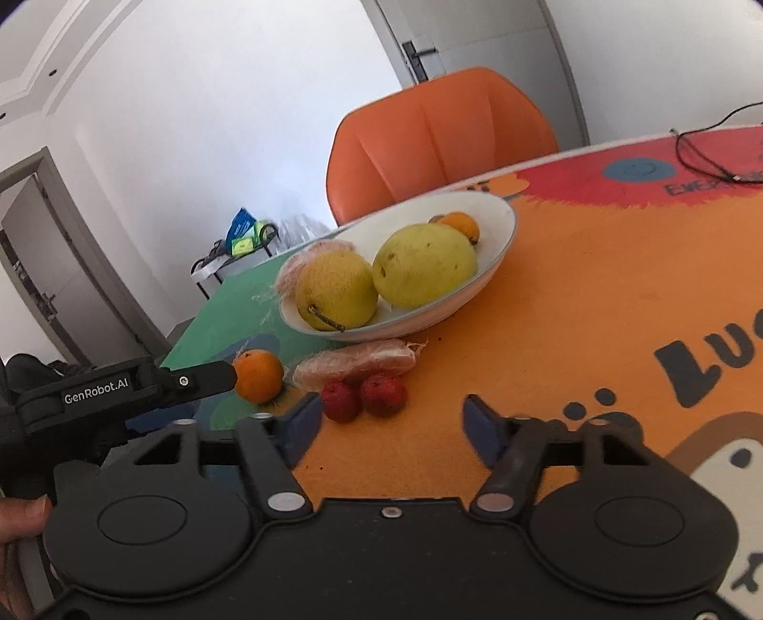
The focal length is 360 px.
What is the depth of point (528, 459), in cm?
7.1
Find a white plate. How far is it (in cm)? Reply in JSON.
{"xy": [496, 218], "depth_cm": 26.8}
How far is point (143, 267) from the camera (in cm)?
226.8
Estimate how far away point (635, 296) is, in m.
0.185
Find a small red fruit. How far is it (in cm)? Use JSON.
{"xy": [382, 392], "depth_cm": 19.2}
